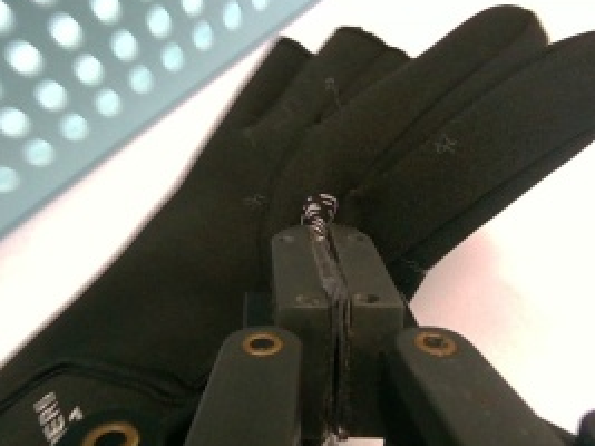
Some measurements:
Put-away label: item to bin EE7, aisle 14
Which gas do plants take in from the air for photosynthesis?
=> Carbon dioxide
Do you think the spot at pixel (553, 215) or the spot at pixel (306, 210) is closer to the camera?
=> Of the spot at pixel (553, 215) and the spot at pixel (306, 210), the shallower in depth is the spot at pixel (306, 210).
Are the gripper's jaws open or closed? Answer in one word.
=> Closed
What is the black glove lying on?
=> A white surface
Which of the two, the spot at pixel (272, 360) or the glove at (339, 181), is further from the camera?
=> Between the glove at (339, 181) and the spot at pixel (272, 360), the one that lies farther from the camera is the glove at (339, 181).
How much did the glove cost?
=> Can't tell from the photo
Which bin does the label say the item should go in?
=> The label says it should go in bin EE7.
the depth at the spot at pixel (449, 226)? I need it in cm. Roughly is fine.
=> The camera is separated from the spot at pixel (449, 226) by 11 centimetres.
